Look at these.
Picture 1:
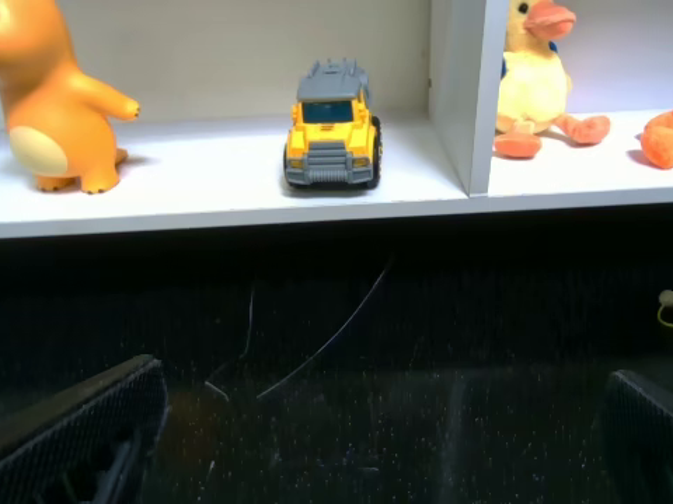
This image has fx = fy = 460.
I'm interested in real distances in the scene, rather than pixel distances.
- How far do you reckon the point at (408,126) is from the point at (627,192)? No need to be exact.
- 19 cm or so.
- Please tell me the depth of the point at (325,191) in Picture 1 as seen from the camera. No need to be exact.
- Roughly 31 cm from the viewpoint.
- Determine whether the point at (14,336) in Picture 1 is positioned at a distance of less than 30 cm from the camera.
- no
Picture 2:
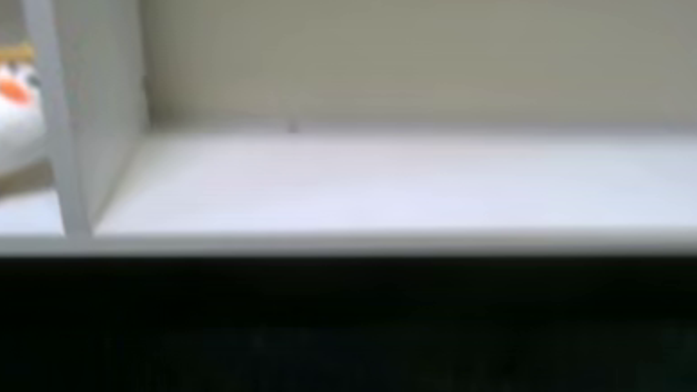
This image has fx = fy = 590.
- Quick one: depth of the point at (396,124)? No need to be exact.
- 47 cm, roughly.
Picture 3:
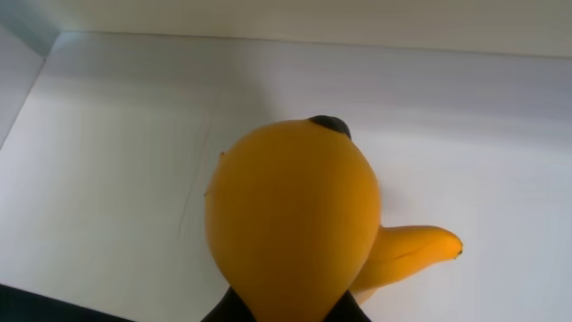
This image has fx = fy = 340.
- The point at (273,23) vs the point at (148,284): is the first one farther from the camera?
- yes
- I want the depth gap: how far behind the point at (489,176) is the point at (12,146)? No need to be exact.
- Around 5 cm, I think.
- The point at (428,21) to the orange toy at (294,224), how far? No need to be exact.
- approx 18 cm
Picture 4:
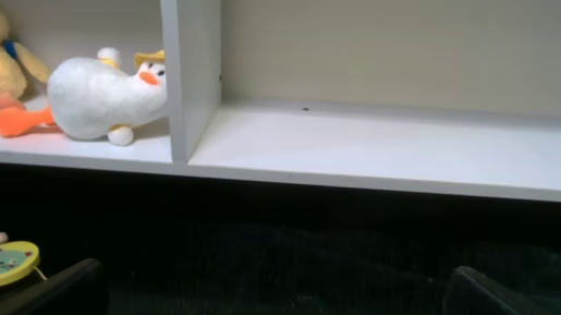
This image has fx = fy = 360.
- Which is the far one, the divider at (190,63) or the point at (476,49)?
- The point at (476,49) is farther.
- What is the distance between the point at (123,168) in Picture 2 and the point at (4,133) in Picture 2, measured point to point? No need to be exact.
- It comes to 8 cm.
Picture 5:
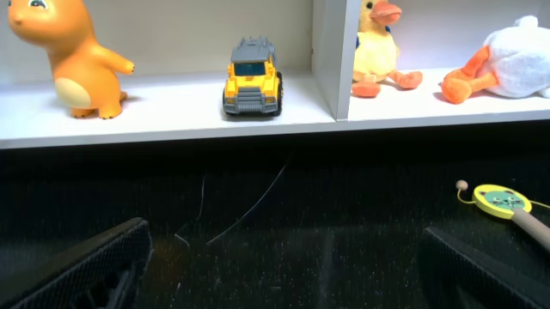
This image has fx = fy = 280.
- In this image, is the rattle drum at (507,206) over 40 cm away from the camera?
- no
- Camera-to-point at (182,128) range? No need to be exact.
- 30 cm.
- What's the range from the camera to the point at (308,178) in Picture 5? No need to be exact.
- About 37 cm from the camera.
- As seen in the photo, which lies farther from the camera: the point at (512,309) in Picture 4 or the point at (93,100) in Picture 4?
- My answer is the point at (93,100) in Picture 4.
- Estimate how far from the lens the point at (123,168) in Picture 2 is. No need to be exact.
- Estimated at 36 cm.
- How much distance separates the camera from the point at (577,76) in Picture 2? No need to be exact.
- Close to 50 cm.
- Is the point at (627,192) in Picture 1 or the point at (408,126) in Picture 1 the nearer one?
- The point at (627,192) in Picture 1 is nearer.
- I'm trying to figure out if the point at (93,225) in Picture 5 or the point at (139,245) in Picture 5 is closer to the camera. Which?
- The nearer one is the point at (139,245) in Picture 5.
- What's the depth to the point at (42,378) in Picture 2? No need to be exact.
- 33 cm or so.
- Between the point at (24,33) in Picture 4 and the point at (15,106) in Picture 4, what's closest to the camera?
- The point at (15,106) in Picture 4.
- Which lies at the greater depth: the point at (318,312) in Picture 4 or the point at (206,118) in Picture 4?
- The point at (206,118) in Picture 4 is the more distant one.
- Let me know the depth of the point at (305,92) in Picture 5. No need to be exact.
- Estimated at 36 cm.
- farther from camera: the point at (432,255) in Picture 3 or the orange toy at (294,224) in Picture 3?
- The point at (432,255) in Picture 3 is further.
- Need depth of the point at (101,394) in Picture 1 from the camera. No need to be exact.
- Maybe 8 cm.
